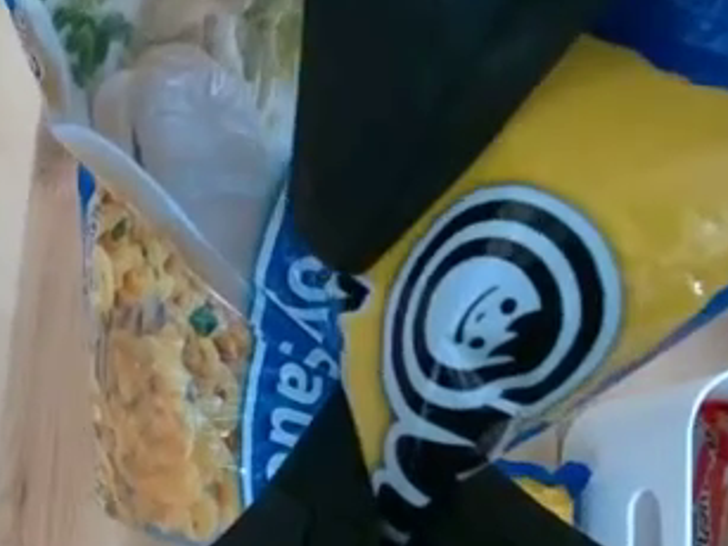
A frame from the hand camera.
If you stood in front of the camera, facing it, which way, right or left, would you turn your head to look straight at the round logo?
Left.
Panning which way, left or right, would be a mistake if you want the round logo centred in the shot?
Left.
